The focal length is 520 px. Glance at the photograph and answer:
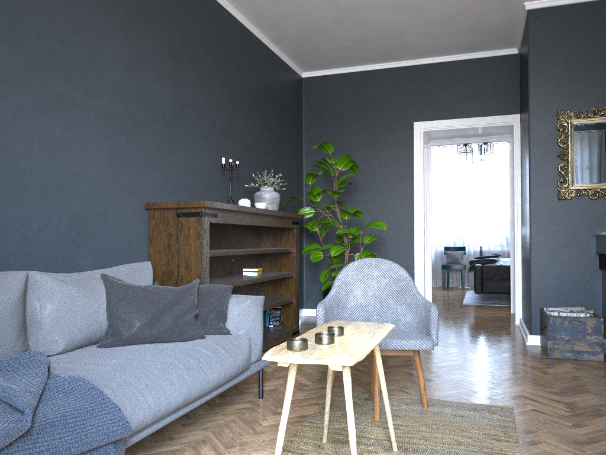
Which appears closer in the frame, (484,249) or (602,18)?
(602,18)

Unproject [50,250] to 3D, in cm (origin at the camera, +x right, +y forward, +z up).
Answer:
(-130, 271, -7)

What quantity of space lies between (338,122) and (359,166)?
1.99 feet

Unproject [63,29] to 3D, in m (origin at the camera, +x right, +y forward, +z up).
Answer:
(-1.28, 2.81, 1.10)

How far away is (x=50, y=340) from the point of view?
2.27 metres

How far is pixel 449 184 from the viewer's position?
10.3 metres

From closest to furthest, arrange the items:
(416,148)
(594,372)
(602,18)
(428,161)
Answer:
(594,372) → (602,18) → (416,148) → (428,161)

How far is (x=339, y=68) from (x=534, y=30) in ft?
7.73

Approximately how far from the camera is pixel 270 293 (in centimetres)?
514

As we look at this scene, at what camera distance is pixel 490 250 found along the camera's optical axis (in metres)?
10.1

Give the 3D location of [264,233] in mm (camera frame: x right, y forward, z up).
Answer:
(-382, 5166, 21)

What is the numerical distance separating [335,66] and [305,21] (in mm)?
1345

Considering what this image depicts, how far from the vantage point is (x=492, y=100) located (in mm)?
5805

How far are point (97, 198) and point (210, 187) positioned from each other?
1.35 m

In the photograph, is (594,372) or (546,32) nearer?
(594,372)

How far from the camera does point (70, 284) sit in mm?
2366

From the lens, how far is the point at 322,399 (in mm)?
3031

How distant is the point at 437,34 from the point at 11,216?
439 centimetres

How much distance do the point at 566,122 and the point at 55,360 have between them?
4290 mm

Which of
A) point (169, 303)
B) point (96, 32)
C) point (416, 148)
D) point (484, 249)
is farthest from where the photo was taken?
point (484, 249)

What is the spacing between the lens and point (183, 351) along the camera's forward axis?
7.92 ft

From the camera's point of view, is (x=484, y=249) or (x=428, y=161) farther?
(x=484, y=249)

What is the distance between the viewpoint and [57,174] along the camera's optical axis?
276 centimetres
